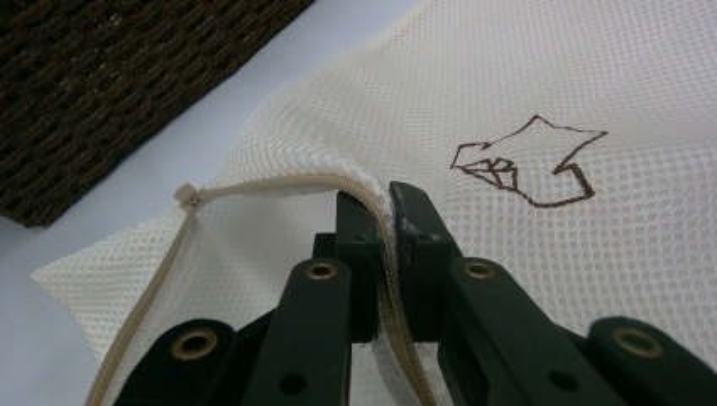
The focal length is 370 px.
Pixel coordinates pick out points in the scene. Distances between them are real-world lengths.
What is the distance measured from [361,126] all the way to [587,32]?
0.469ft

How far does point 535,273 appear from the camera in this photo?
14.0 centimetres

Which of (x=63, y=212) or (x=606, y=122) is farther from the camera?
(x=63, y=212)

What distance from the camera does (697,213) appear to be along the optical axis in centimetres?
12.9

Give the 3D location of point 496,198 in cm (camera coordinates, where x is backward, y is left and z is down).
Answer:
(-16.8, -6.4, -0.2)

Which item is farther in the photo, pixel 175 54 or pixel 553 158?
pixel 175 54

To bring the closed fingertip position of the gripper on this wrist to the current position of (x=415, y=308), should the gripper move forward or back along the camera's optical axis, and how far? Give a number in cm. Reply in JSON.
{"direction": "back", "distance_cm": 3.1}

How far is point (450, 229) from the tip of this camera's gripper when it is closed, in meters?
0.06

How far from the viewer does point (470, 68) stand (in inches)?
8.88

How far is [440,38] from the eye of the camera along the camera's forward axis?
246 mm

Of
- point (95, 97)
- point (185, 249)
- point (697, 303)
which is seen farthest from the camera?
point (95, 97)

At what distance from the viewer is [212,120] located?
0.926 feet

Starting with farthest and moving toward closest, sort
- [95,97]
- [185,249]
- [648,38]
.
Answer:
1. [95,97]
2. [648,38]
3. [185,249]

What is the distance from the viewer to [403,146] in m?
0.20

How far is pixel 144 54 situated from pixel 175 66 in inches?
0.83

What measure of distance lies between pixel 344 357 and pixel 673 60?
0.762 feet

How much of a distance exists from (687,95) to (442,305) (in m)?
0.19

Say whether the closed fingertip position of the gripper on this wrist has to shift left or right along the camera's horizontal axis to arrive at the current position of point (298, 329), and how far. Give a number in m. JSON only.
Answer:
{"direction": "left", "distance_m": 0.018}

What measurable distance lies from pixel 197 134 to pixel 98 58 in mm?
76

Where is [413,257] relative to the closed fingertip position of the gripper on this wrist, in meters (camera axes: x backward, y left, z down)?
(0.033, -0.003, 0.005)

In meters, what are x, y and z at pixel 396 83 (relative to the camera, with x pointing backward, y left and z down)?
(-0.231, -0.024, -0.075)

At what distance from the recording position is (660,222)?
0.13 metres

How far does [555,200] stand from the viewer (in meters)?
0.16

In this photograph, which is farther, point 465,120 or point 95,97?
point 95,97

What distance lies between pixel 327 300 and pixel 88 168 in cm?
28.7

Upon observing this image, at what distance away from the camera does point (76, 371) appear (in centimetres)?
20.7

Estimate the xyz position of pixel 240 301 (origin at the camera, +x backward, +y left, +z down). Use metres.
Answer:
(-0.169, 0.054, 0.046)
